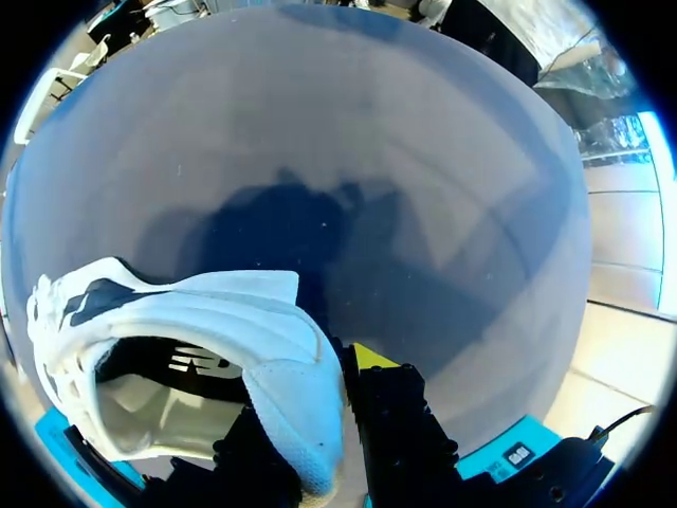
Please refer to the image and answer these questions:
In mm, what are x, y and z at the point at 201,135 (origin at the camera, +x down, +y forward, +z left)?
(-93, 127, 102)

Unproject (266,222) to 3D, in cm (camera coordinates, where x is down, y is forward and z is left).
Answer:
(-2.4, 14.2, 4.7)

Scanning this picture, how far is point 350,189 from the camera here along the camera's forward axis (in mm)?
151

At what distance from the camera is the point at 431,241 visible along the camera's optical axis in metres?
0.165

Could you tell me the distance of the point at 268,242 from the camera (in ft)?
0.469

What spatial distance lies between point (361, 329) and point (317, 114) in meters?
0.164

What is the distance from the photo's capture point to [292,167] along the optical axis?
0.142m

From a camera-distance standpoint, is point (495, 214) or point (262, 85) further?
point (495, 214)

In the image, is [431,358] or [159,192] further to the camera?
[431,358]

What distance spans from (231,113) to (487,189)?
23.5 cm

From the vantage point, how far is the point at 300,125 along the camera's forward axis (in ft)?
0.462

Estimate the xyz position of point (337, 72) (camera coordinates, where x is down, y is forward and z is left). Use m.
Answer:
(-0.159, 0.142, -0.001)

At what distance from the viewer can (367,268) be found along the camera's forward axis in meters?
0.156

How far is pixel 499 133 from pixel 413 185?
160 millimetres

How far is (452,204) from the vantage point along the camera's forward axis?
16.7 centimetres

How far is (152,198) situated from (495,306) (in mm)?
325

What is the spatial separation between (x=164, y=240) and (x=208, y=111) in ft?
0.346

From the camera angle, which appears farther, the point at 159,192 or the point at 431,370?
the point at 431,370

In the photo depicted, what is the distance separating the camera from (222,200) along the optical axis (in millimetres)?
135

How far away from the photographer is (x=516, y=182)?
18.4 centimetres

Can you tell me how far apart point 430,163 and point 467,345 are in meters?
0.172
